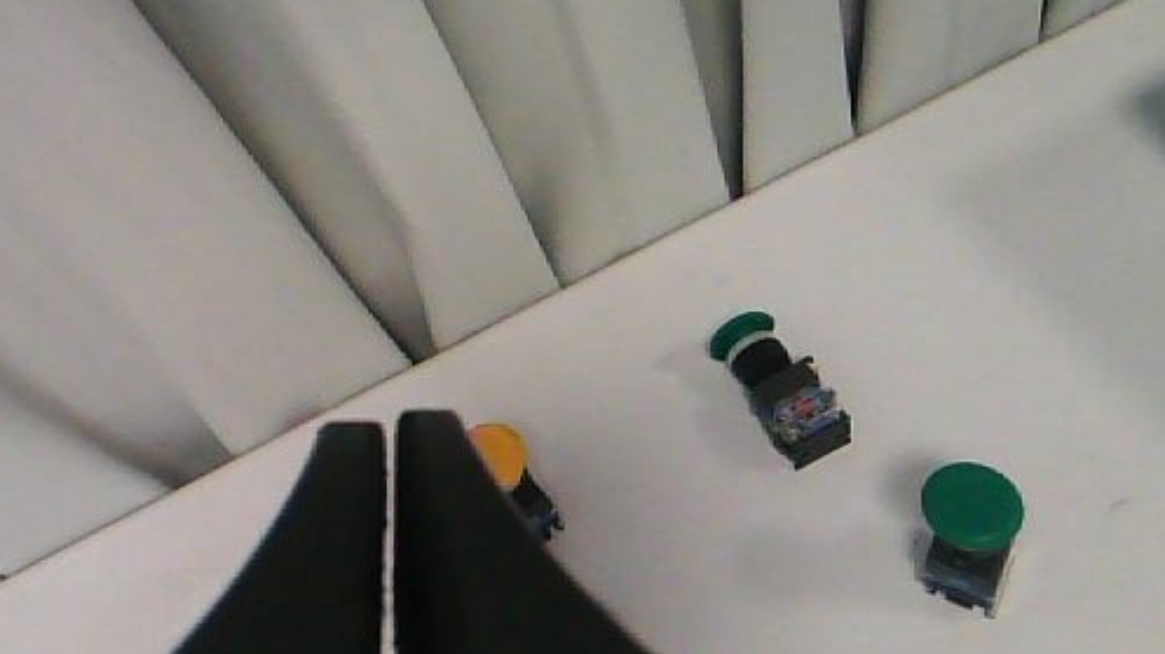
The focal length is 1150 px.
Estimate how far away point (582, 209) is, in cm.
67.6
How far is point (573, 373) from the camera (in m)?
0.677
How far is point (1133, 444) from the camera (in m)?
0.543
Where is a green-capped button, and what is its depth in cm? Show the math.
Pixel: (969, 500)
Endpoints: (972, 462), (972, 549)
Size in the image = 549 - 462 = 87 px
Actual size ≈ 3.6 cm
Distance from the camera = focal length · actual size / size in the image = 1150 · 3.6 / 87 = 47.6 cm
